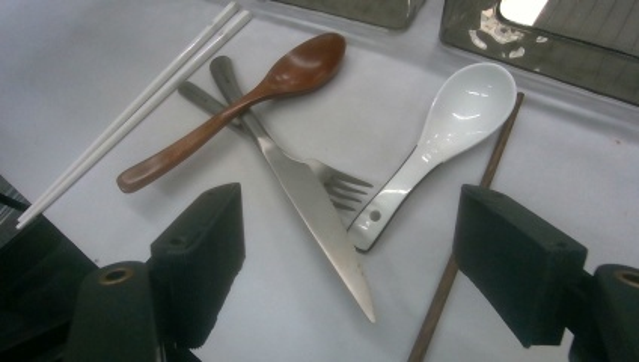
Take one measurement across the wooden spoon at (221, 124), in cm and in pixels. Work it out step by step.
Real span ≈ 17.7 cm
Edges: (123, 190), (343, 43)
Span in the image = sqrt((343 - 123)^2 + (190 - 43)^2) = 265 px
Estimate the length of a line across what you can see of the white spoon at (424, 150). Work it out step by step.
Real span ≈ 12.8 cm
Edges: (351, 224), (506, 70)
Span in the image = sqrt((506 - 351)^2 + (224 - 70)^2) = 218 px
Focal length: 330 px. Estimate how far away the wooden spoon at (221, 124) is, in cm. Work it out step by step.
Distance = focal length * real span / span in the image = 330 * 17.7 / 265 = 22.0 cm
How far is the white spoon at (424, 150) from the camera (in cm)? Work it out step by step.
Distance = focal length * real span / span in the image = 330 * 12.8 / 218 = 19.4 cm
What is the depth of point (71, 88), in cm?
29.5
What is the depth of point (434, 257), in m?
0.17
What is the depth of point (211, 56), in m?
0.28
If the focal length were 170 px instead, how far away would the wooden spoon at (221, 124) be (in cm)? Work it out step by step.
Distance = focal length * real span / span in the image = 170 * 17.7 / 265 = 11.4 cm
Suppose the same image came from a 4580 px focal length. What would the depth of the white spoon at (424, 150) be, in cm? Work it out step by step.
Distance = focal length * real span / span in the image = 4580 * 12.8 / 218 = 268.9 cm
